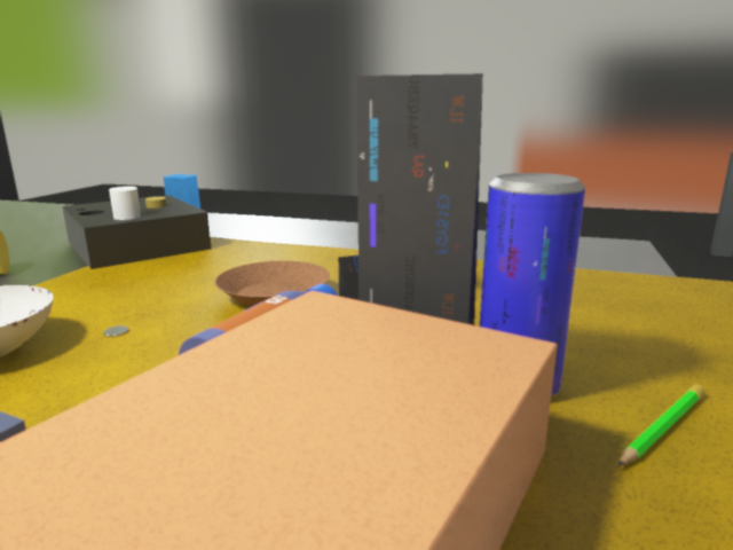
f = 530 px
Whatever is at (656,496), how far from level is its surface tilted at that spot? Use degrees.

0

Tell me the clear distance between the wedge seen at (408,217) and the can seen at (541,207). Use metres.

0.006

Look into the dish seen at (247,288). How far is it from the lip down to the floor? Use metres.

0.016

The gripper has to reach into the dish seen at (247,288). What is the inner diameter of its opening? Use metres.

0.104

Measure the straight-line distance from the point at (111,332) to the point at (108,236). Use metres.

0.206

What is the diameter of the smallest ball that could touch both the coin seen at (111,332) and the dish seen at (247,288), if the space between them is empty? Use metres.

0.080

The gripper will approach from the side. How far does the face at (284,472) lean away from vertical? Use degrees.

90

